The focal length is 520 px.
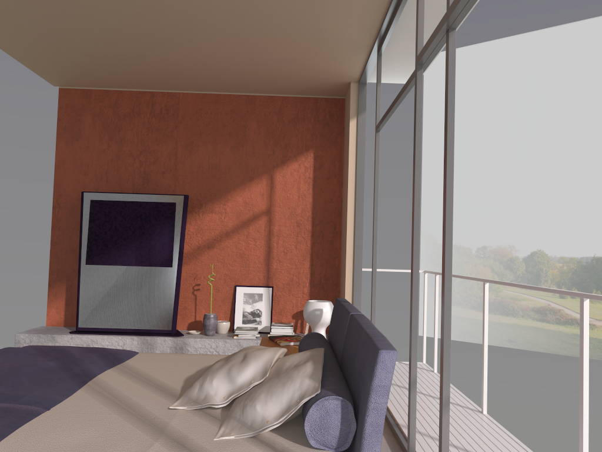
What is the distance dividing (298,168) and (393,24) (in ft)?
8.16

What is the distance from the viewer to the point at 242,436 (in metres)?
1.88

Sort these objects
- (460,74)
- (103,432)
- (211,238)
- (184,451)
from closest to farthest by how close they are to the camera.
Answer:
(184,451), (103,432), (211,238), (460,74)

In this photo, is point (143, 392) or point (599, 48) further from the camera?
point (599, 48)

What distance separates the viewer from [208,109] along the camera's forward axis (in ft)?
20.9

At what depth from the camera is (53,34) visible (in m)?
4.76

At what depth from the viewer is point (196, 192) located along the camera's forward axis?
20.7ft

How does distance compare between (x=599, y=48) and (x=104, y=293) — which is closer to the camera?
(x=104, y=293)

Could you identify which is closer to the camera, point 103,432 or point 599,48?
point 103,432

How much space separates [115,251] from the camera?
19.1 ft

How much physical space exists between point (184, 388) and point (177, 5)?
3.01 metres

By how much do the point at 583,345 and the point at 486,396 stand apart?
147cm

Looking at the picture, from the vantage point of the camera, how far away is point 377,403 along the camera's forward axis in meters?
1.70

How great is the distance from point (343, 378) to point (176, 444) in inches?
29.2

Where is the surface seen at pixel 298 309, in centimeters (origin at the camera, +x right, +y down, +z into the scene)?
(-2, 100, 627)

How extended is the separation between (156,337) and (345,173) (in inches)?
111

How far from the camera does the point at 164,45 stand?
4.93m

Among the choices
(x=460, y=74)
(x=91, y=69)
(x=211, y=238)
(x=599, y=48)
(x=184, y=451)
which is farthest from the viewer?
(x=460, y=74)

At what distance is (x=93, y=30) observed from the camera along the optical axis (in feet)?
15.3

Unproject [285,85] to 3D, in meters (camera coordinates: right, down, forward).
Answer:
(-0.18, -1.62, 6.03)

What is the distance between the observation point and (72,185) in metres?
6.29

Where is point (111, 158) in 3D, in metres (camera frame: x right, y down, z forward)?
(-2.29, -0.81, 6.31)

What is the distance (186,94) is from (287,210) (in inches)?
74.0
